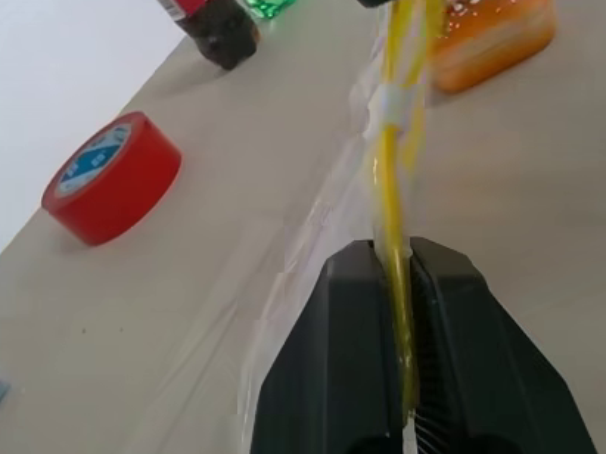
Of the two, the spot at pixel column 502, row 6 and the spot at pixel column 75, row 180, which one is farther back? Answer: spot at pixel column 75, row 180
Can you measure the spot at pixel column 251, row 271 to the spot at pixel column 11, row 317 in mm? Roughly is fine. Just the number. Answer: 282
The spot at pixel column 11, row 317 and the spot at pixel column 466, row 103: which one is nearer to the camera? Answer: spot at pixel column 466, row 103
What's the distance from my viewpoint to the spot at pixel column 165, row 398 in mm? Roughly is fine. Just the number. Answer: 295
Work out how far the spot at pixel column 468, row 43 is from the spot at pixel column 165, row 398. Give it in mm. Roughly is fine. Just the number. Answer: 238
